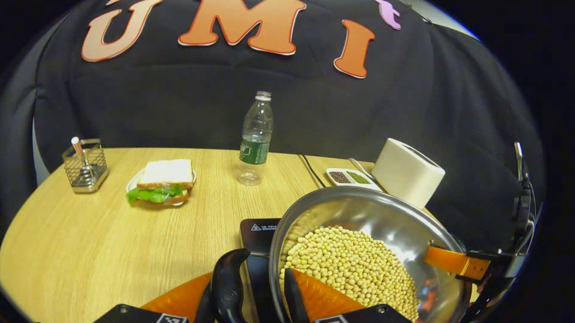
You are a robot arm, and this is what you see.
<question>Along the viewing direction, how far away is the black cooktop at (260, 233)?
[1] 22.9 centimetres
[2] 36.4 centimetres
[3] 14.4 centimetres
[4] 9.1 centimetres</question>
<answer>1</answer>
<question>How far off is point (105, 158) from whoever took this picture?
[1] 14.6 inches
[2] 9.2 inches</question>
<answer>1</answer>
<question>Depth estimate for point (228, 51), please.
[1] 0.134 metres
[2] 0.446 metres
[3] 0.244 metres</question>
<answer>2</answer>
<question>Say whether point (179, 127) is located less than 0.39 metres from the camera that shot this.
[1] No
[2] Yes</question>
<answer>1</answer>
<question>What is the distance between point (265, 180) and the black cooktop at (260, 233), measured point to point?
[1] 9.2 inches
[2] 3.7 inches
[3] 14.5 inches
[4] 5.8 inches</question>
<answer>1</answer>
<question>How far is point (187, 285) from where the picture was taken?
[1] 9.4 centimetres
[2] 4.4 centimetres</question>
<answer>1</answer>
